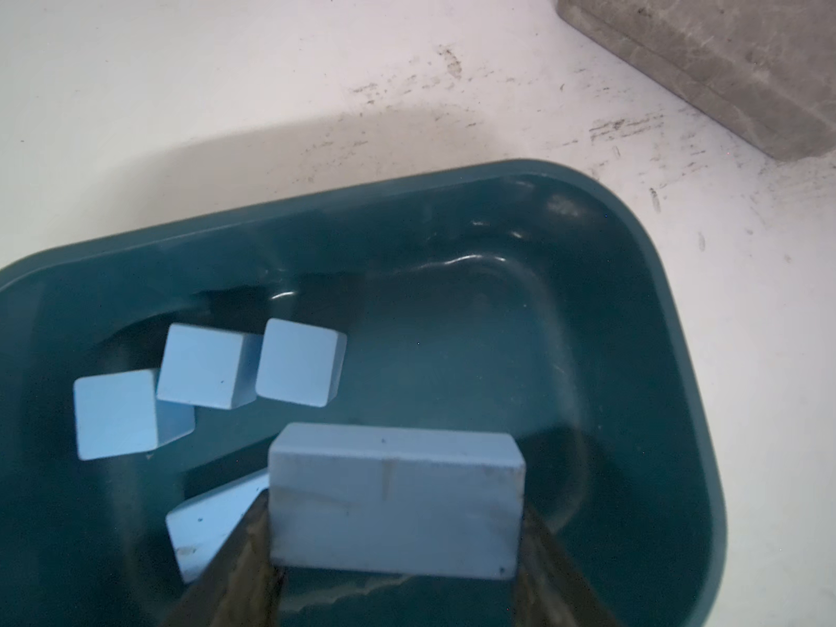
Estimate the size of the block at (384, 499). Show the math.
Physical span ≈ 5.9 cm
Endpoints: (269, 494), (521, 507)
Span in pixels = √((521 − 269)² + (507 − 494)²) = 252 px
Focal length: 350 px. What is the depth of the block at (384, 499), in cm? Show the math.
Depth = focal length × physical span / span in pixels = 350 × 5.9 / 252 = 8.2 cm
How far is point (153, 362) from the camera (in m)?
0.17
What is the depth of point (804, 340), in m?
0.19
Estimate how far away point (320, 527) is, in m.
0.08
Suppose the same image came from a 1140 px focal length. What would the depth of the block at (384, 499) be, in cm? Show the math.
Depth = focal length × physical span / span in pixels = 1140 × 5.9 / 252 = 26.7 cm
